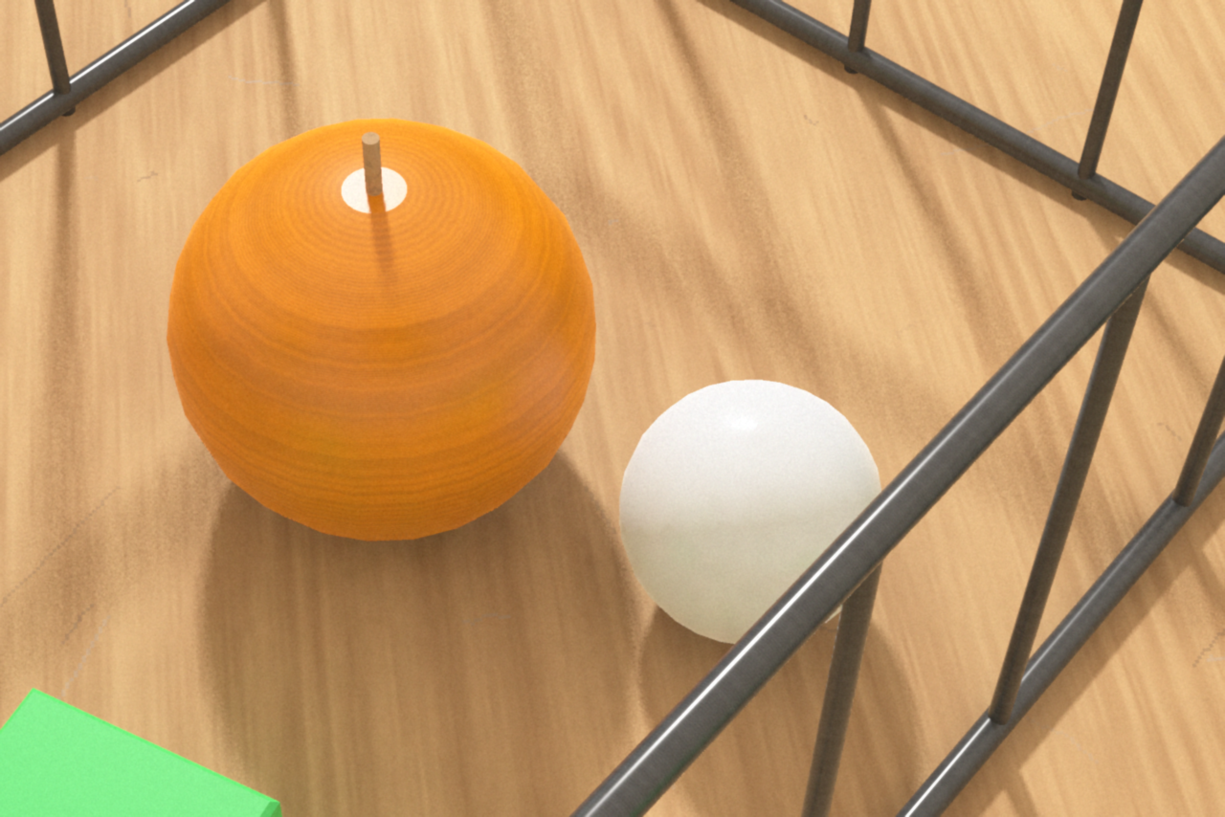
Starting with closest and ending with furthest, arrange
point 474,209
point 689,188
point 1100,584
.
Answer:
point 474,209, point 1100,584, point 689,188

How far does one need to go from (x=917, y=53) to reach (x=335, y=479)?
17.0 centimetres

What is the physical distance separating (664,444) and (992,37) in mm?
151

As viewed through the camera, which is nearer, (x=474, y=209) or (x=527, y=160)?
(x=474, y=209)

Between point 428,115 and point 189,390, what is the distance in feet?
0.352

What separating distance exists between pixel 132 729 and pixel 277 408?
55mm

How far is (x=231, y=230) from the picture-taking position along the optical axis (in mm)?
324

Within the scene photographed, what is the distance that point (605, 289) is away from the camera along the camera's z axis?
393mm

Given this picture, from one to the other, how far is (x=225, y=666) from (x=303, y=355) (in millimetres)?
56

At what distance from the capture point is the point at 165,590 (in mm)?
350

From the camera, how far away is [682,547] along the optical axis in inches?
12.68

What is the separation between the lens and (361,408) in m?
0.315

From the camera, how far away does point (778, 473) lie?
31.9 cm

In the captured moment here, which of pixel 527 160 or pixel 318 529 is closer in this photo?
pixel 318 529

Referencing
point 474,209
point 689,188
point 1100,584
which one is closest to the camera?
point 474,209

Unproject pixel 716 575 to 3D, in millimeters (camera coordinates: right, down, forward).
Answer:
(15, 24, 321)

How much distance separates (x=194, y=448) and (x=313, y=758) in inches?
2.47

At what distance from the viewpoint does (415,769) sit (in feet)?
1.086

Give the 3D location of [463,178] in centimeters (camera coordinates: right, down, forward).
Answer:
(-2.2, -3.3, 32.7)

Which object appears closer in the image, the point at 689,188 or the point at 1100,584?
the point at 1100,584

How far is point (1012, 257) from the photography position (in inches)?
15.79

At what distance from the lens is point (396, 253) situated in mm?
317

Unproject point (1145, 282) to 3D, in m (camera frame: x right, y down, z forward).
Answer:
(0.061, -0.014, 0.258)
